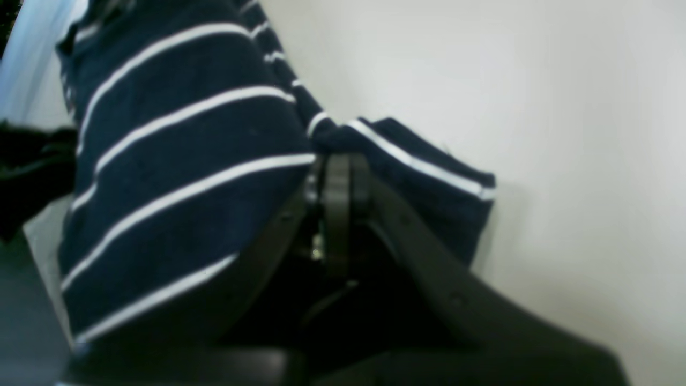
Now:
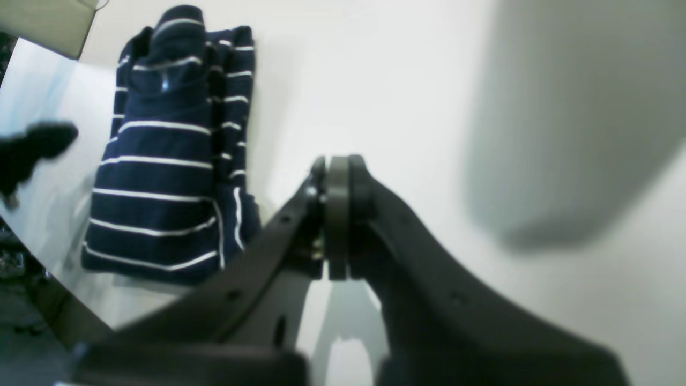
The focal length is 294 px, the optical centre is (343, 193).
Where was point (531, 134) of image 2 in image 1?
out of view
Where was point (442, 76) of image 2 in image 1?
out of view
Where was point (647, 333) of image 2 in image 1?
out of view
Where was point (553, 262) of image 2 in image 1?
out of view
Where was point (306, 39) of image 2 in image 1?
[437, 27]
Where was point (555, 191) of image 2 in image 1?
out of view
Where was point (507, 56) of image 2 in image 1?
out of view
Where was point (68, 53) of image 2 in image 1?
out of view
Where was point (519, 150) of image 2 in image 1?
out of view
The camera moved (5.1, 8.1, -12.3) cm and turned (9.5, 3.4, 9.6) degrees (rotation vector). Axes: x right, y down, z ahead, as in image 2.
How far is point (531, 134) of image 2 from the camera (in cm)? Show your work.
In image 1: out of view, so can't triangulate
Depth by eye ≈ 15.5 cm
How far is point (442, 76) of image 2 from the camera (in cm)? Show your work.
In image 1: out of view, so can't triangulate
Depth by eye ≈ 18.4 cm
